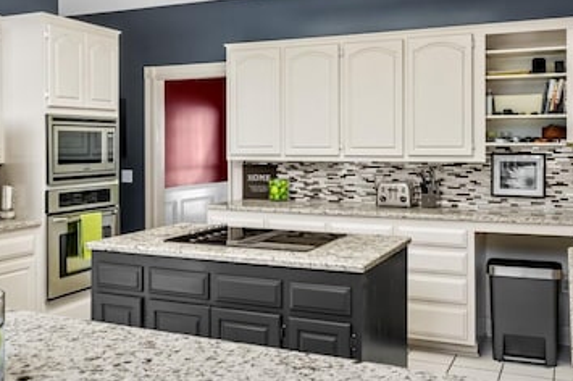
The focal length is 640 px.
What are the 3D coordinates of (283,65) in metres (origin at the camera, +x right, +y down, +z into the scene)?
(-0.03, -0.99, 5.02)

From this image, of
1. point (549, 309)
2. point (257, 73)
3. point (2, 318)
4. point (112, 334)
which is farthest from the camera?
point (257, 73)

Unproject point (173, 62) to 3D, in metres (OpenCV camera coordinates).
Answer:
(-1.05, -1.19, 5.88)

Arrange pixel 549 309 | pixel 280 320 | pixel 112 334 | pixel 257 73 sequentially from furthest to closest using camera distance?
1. pixel 257 73
2. pixel 549 309
3. pixel 280 320
4. pixel 112 334

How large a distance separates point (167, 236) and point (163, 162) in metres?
2.87

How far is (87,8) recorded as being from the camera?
5.99 metres

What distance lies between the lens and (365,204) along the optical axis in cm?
511

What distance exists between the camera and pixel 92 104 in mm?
4736

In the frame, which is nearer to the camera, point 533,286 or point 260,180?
point 533,286

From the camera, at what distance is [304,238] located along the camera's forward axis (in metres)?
3.24

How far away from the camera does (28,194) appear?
173 inches

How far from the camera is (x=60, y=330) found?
1570mm

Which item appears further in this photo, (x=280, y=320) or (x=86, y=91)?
(x=86, y=91)

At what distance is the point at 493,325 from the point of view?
4.16 metres

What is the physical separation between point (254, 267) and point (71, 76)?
2475 mm

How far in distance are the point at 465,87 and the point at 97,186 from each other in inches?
108

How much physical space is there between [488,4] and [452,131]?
3.47 ft

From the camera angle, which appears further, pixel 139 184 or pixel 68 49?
pixel 139 184

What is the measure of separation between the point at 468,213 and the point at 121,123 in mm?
3398

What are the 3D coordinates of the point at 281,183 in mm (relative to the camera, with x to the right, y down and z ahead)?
(-40, -66, 5370)

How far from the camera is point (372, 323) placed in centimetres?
272

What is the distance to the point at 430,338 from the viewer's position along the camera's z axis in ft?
14.2

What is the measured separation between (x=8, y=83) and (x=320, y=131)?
2262 mm
